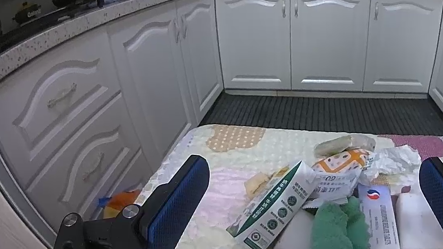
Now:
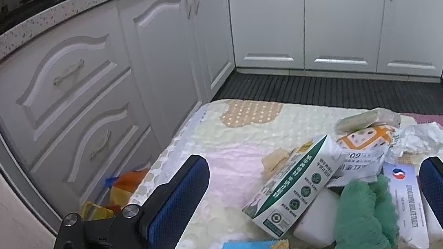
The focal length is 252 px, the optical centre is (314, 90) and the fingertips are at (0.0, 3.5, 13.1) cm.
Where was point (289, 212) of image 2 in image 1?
[267, 231]
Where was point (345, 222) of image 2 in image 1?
[318, 240]
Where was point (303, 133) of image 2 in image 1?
[284, 157]
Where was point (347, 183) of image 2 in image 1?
[321, 205]
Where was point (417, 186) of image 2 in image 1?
[391, 204]
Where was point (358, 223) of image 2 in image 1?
[329, 242]
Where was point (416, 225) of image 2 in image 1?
[389, 242]
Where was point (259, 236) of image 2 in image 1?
out of view
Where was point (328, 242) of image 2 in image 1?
out of view
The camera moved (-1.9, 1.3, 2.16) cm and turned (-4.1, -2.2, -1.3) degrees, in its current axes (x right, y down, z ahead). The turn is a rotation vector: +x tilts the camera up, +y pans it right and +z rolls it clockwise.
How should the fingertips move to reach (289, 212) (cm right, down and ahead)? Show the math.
In image 1: (267, 231)
Lens distortion: too large to triangulate
Depth by eye ≈ 21.8 cm
Right of the camera ≈ -2.4 cm
Down from the camera ≈ 11.6 cm
Offset = (right, down, depth) - fingertips = (-2.4, 11.6, 21.8) - (0.0, 3.5, 13.1) = (-2.4, 8.1, 8.7) cm
Between the fingers? no
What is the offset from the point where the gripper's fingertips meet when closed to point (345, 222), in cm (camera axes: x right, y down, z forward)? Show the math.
In image 1: (318, 240)
Lens distortion: too large to triangulate
Depth by eye ≈ 20.1 cm
Right of the camera ≈ 2.8 cm
Down from the camera ≈ 11.7 cm
Offset = (right, down, depth) - fingertips = (2.8, 11.7, 20.1) - (0.0, 3.5, 13.1) = (2.8, 8.2, 7.0) cm
Between the fingers? no
